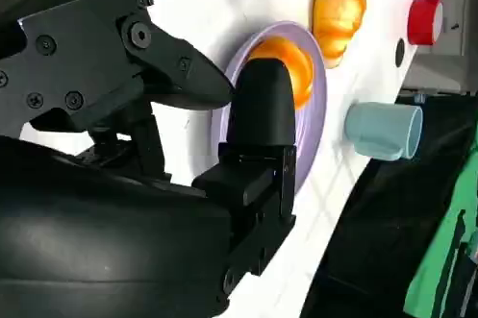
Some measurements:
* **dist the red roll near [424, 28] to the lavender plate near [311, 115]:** 43.3 centimeters
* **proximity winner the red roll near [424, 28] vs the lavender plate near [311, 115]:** the lavender plate
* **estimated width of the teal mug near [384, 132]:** 11.0 centimeters
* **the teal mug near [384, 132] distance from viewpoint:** 53.4 centimeters
